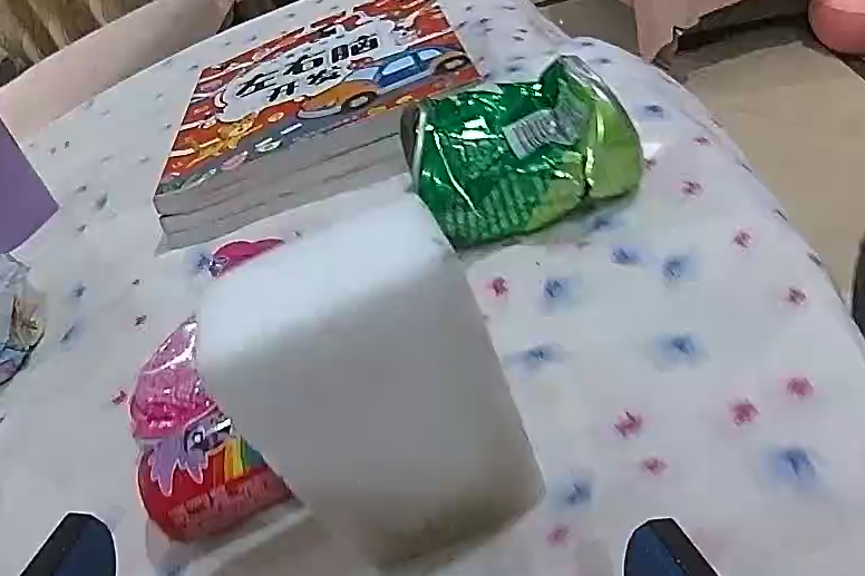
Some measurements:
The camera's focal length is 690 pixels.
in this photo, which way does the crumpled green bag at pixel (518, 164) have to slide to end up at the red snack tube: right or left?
Left.
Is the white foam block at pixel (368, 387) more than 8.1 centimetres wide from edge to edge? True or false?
False.
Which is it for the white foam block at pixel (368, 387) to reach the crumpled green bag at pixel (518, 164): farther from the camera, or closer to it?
Farther.
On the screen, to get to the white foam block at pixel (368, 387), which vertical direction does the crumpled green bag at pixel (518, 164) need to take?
Down.
